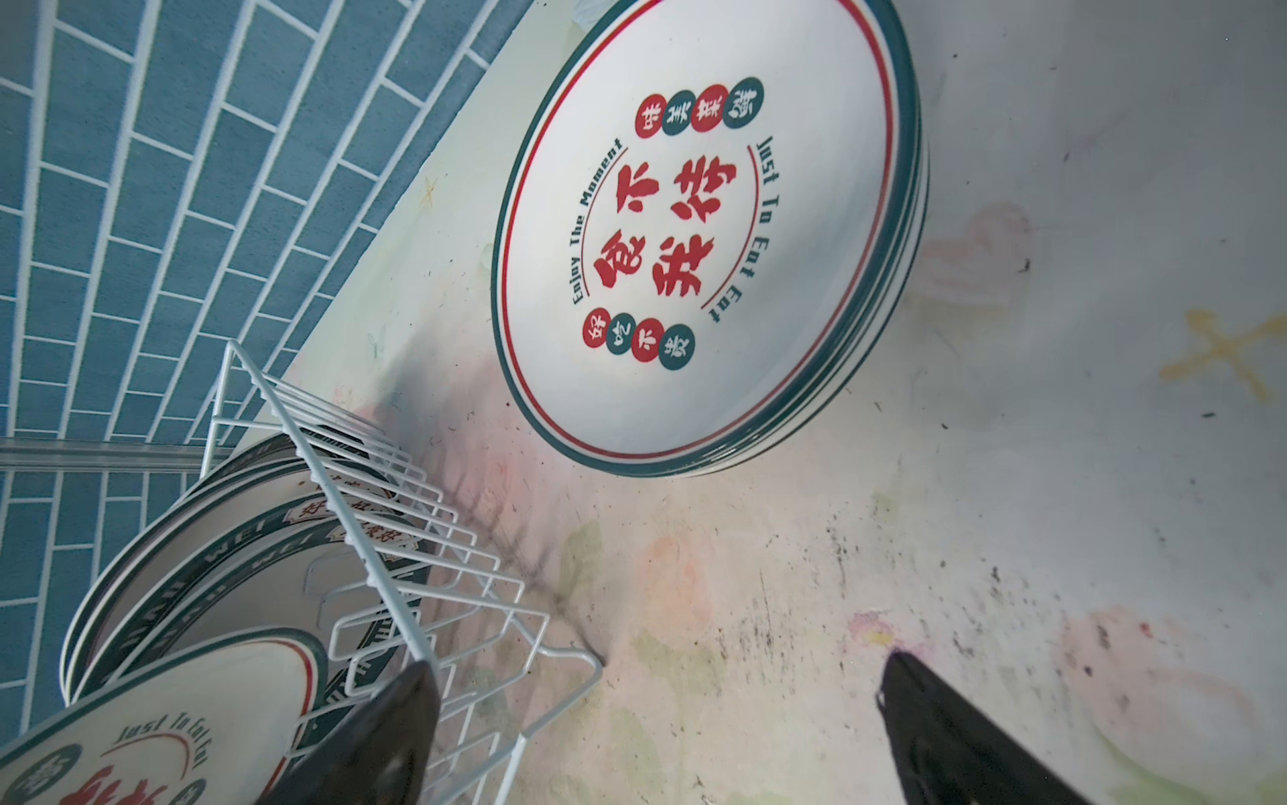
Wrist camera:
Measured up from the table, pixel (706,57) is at 4 cm.
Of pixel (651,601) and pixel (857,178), pixel (651,601) is lower.
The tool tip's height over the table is 11 cm.
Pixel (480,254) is 0 cm above the table.
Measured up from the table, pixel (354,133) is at 4 cm.
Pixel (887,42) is 5 cm above the table.
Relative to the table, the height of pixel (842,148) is 5 cm.
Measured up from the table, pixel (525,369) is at 5 cm.
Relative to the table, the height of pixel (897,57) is 5 cm.
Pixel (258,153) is 10 cm above the table.
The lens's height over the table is 19 cm.
